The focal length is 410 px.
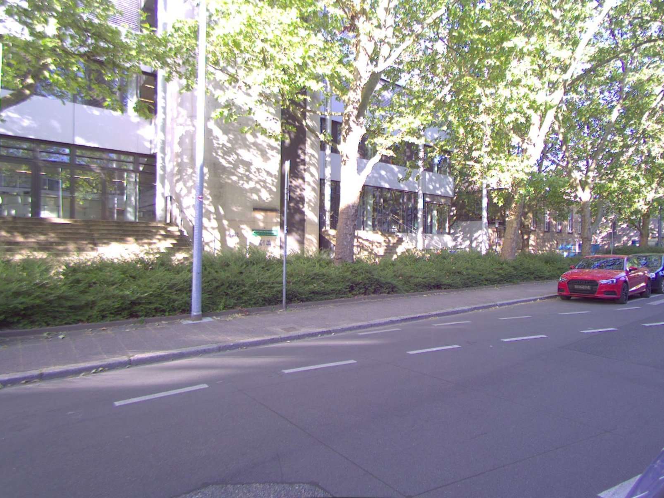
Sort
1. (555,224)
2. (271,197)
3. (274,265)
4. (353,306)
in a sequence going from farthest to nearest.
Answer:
1. (555,224)
2. (271,197)
3. (274,265)
4. (353,306)

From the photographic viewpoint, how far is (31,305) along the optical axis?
21.9 feet

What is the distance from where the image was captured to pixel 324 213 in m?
21.2

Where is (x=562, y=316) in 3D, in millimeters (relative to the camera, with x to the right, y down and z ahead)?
(5249, 1462, 9204)

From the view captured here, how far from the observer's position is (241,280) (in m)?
9.43

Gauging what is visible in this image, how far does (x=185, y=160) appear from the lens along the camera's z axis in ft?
54.6

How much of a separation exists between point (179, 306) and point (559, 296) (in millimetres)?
11545

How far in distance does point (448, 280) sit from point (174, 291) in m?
8.52

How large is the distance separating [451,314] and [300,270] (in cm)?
385

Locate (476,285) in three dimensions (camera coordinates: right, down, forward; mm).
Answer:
(5036, 1213, 14219)

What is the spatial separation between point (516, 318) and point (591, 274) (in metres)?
4.79

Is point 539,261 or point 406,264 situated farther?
point 539,261

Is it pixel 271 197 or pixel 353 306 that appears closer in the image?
pixel 353 306

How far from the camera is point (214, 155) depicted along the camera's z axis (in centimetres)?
1668

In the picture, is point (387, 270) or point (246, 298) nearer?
point (246, 298)

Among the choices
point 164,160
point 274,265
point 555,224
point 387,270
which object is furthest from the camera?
point 555,224

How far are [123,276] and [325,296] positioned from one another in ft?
14.6

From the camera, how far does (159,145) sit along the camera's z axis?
1630cm

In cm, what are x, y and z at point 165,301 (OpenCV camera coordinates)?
(-317, 97, 798)

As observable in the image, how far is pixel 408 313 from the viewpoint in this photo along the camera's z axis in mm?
9272

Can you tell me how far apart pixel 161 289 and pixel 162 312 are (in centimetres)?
44

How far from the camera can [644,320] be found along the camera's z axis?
8527mm

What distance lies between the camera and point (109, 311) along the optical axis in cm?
737
